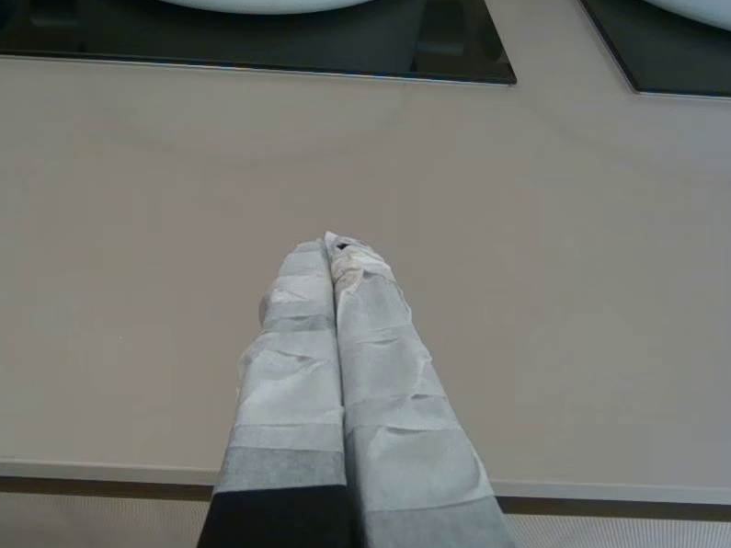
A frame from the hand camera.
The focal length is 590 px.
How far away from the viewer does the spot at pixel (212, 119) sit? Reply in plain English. Depth: 31.9 centimeters.
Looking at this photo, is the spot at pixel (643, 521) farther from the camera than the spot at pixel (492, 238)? No
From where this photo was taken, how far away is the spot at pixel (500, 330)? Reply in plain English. Its depth is about 25.9 centimeters.
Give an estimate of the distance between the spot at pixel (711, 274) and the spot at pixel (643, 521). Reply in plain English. Roughly 13.1 centimeters.
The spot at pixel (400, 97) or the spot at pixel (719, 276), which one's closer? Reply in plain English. Going with the spot at pixel (719, 276).
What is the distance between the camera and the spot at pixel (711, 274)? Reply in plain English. Roughly 29.7 centimeters from the viewpoint.
